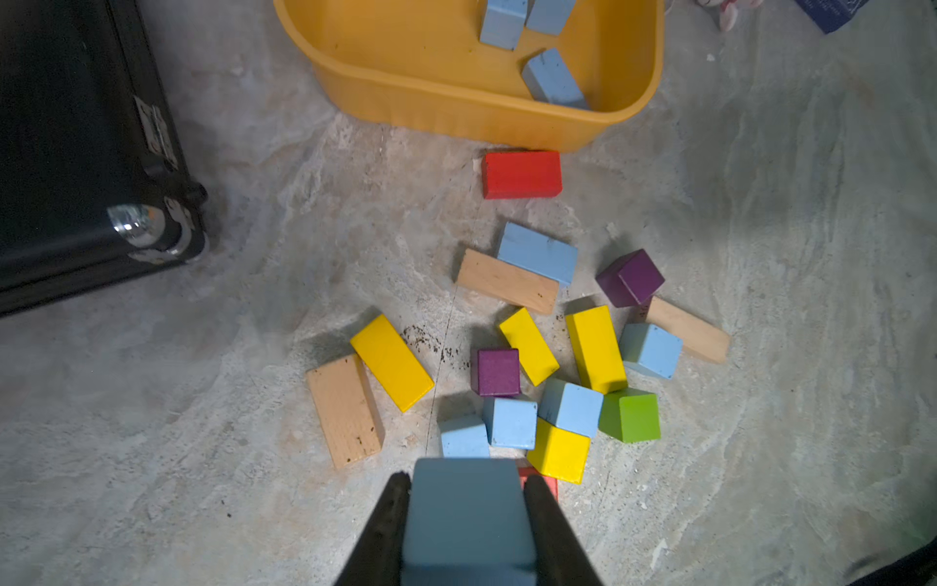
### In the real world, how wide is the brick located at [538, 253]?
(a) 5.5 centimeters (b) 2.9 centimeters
(b) 2.9 centimeters

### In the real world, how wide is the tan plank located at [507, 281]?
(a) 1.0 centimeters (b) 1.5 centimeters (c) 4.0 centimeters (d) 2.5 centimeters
(d) 2.5 centimeters

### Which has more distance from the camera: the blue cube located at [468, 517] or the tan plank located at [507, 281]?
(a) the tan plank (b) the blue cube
(a) the tan plank

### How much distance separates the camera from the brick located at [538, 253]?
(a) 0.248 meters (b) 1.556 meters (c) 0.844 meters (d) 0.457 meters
(a) 0.248 meters

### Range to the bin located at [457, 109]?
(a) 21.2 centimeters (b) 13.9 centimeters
(a) 21.2 centimeters

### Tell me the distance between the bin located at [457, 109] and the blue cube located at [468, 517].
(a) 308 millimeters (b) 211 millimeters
(b) 211 millimeters

